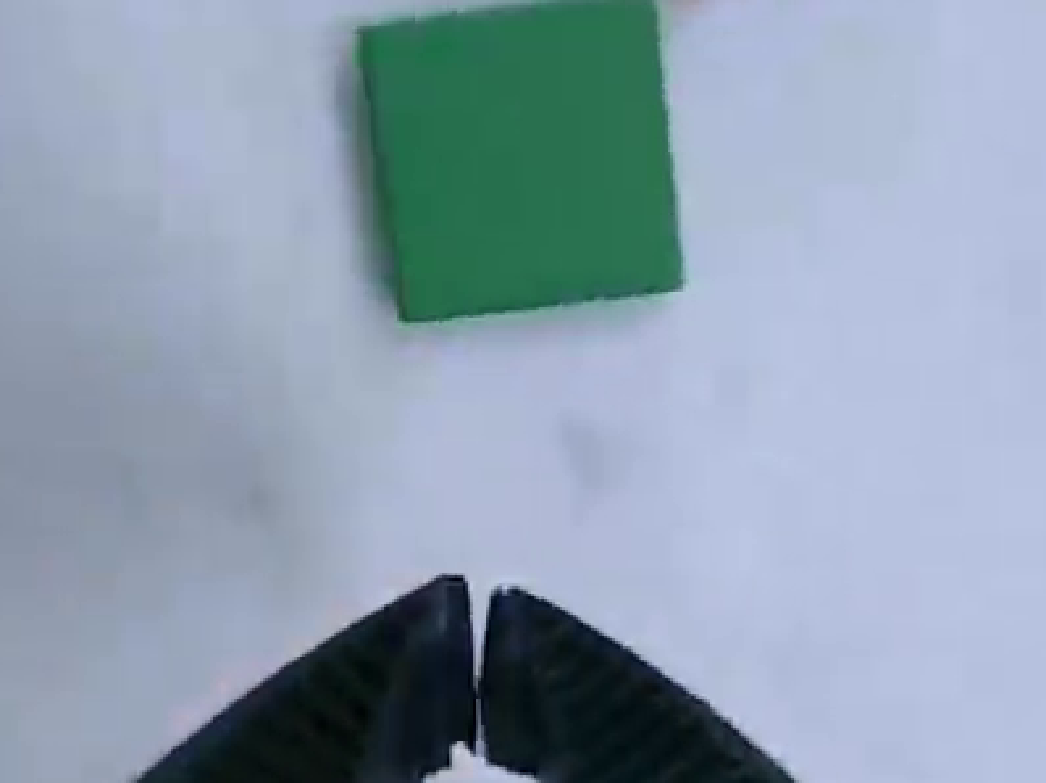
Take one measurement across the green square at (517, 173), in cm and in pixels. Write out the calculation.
True span ≈ 3.6 cm
Edges: (499, 5), (532, 311)
Apparent span = √((532 - 499)² + (311 - 5)²) = 308 px
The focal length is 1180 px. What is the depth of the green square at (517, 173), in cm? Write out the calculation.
Depth = focal length · true span / apparent span = 1180 · 3.6 / 308 = 13.8 cm
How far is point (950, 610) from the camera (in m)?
0.167
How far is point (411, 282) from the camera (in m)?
0.145
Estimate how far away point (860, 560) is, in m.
0.165
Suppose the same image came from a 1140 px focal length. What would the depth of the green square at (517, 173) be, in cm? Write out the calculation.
Depth = focal length · true span / apparent span = 1140 · 3.6 / 308 = 13.3 cm
